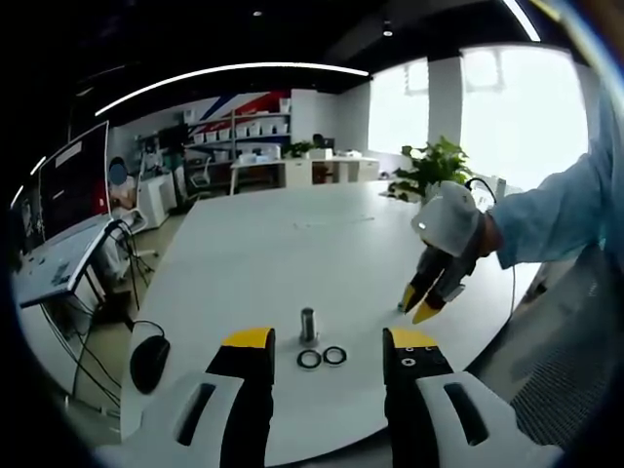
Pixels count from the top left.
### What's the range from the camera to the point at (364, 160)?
Estimated at 321 centimeters.

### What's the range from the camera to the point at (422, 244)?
Estimated at 58 centimeters.

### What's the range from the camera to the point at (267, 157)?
Estimated at 295 centimeters.

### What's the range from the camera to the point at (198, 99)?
Estimated at 376 centimeters.

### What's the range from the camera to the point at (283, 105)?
Estimated at 434 centimeters.

